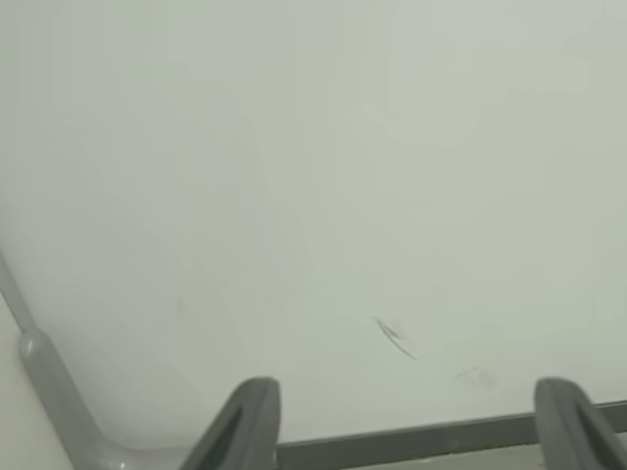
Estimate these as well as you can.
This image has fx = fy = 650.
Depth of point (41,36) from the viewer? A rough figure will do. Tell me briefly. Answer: I'd say 556 mm.
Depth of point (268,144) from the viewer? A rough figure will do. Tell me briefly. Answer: I'd say 582 mm.
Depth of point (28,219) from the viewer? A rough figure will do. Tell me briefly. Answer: I'd say 623 mm.
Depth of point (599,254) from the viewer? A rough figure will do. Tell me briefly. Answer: I'd say 602 mm.
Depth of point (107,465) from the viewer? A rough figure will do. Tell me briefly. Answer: I'd say 663 mm.
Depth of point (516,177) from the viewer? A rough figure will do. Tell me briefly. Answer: I'd say 577 mm.
